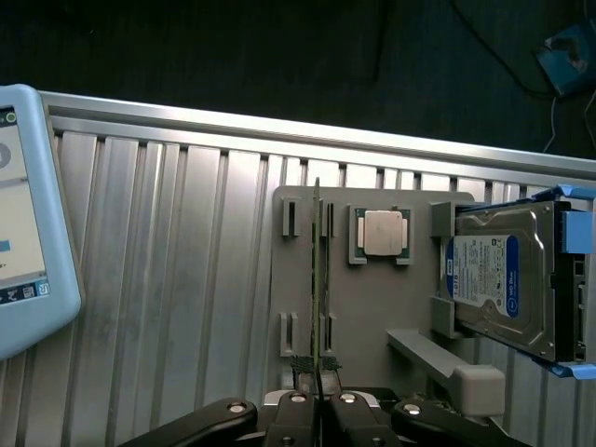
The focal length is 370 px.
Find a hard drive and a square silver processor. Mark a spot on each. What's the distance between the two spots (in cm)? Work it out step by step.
Hard drive: pixel (507, 275), depth: about 26.4 cm
Square silver processor: pixel (384, 225), depth: about 35.4 cm
Offset across the image: about 7.8 cm
Depth offset = 35.4 - 26.4 = 9.0 cm
Total distance = sqrt(offset across the image^2 + depth offset^2) = sqrt(7.8^2 + 9.0^2) = 11.9 cm
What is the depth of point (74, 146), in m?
0.351
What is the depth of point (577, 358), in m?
0.225
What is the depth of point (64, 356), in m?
0.340
